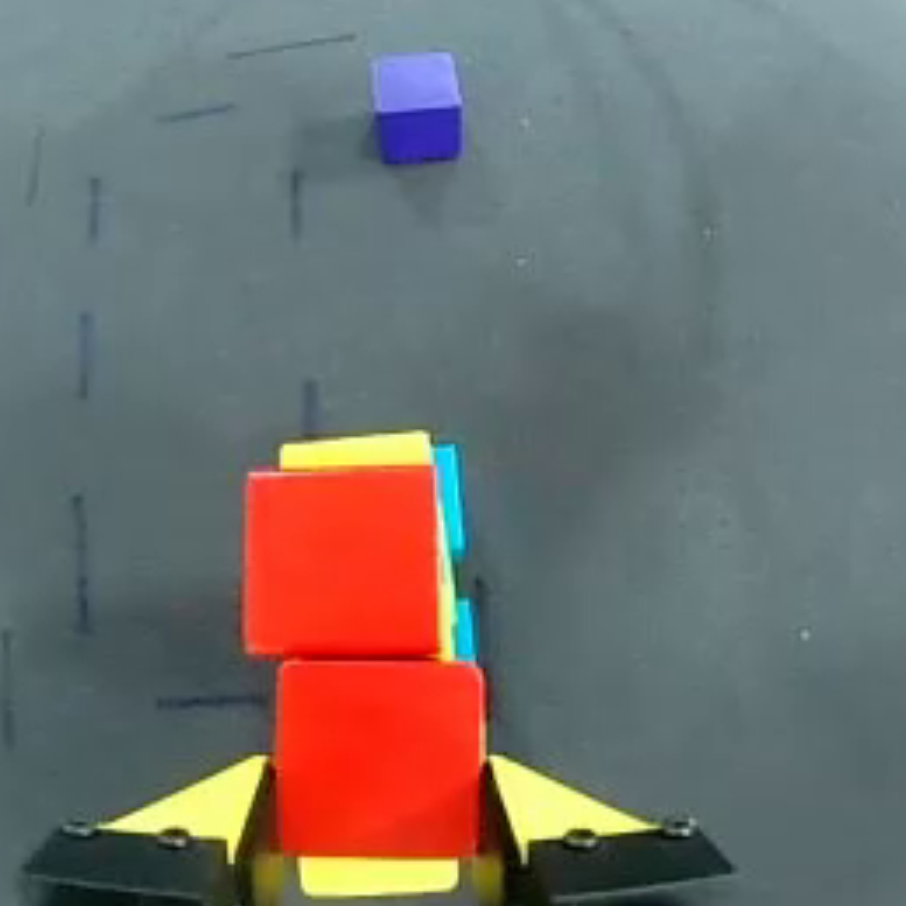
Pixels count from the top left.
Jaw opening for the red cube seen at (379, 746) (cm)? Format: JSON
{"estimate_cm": 3.0}
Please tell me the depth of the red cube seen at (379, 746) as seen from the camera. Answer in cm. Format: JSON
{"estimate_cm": 10.1}
